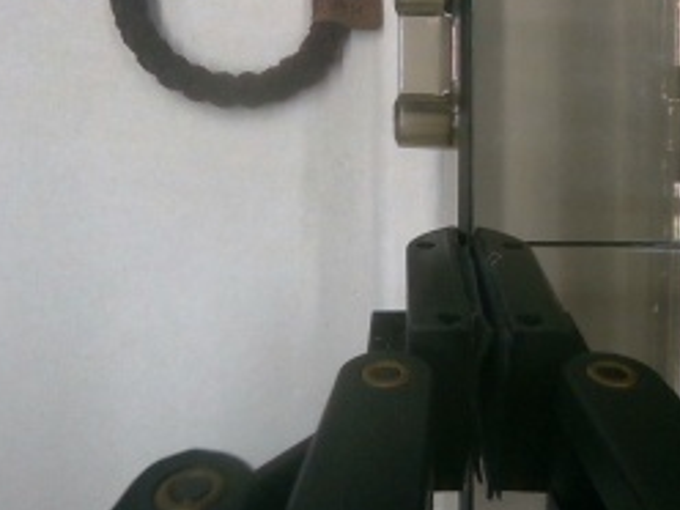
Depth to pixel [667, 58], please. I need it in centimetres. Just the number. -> 15.5
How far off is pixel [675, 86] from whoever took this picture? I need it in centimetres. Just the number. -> 15.5
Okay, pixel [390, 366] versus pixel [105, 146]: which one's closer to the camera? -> pixel [390, 366]
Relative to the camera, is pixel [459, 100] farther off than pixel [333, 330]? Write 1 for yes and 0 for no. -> 0
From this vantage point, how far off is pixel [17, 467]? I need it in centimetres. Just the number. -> 15.5
